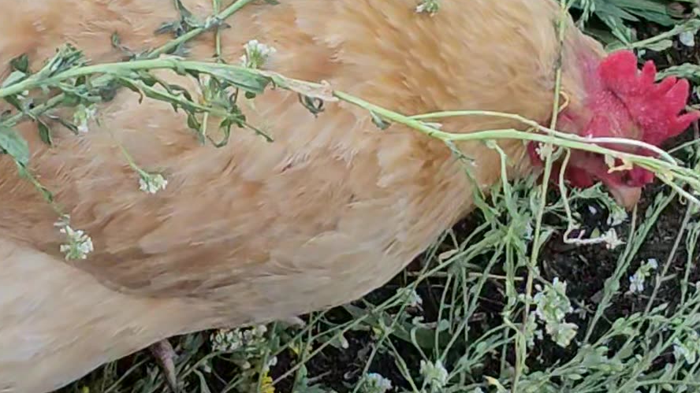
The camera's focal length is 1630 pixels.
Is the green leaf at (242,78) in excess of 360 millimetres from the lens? Yes.
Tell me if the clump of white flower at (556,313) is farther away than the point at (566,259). No.
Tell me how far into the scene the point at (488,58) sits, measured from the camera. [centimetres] Approximately 80.5 centimetres.
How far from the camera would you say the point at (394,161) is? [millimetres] Approximately 779 millimetres.
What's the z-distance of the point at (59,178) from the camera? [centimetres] Approximately 74.1 centimetres.
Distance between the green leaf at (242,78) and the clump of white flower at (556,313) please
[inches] Approximately 9.5 inches.
